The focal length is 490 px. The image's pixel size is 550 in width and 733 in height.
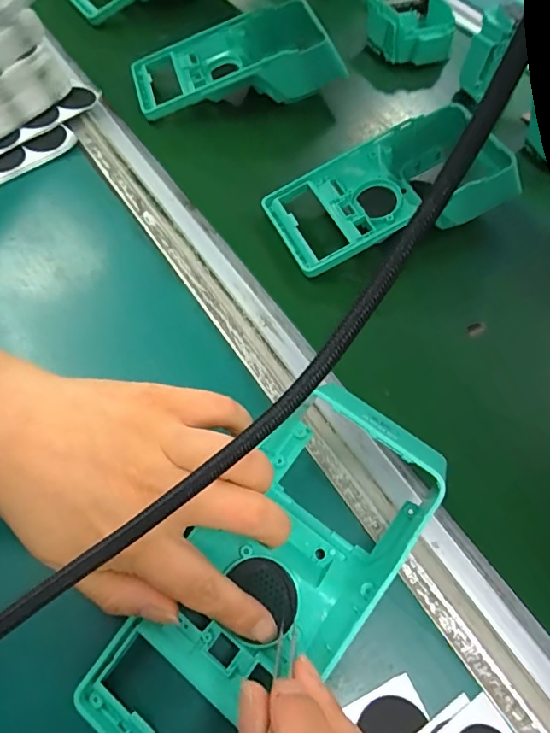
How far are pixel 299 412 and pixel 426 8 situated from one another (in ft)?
1.605

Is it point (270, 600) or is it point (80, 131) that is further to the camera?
point (80, 131)

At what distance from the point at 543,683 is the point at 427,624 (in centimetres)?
5.7

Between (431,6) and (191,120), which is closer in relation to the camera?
(191,120)

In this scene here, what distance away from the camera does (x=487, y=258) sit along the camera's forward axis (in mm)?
389

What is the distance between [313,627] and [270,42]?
0.487m

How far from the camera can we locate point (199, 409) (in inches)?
8.61

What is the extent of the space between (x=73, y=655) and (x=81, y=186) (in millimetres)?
321

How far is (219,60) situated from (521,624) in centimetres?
49.9

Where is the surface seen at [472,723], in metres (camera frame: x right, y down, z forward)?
(0.087, 0.157, 0.216)

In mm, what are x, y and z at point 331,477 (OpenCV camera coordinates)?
(32, 62, 274)

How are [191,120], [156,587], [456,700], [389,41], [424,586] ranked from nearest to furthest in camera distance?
[156,587] → [456,700] → [424,586] → [191,120] → [389,41]

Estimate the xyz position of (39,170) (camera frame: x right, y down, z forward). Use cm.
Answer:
(-18.5, -15.4, 38.4)

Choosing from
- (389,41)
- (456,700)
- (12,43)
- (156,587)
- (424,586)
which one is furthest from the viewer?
(389,41)

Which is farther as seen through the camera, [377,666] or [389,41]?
[389,41]

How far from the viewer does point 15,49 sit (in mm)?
374

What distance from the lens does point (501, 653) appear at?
0.234 metres

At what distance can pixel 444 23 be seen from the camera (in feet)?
1.580

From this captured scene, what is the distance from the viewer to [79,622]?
21.8cm

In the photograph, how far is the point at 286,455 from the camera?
263mm

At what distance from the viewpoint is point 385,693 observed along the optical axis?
0.725ft

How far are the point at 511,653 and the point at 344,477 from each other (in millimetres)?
113

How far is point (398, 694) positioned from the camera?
0.221 m
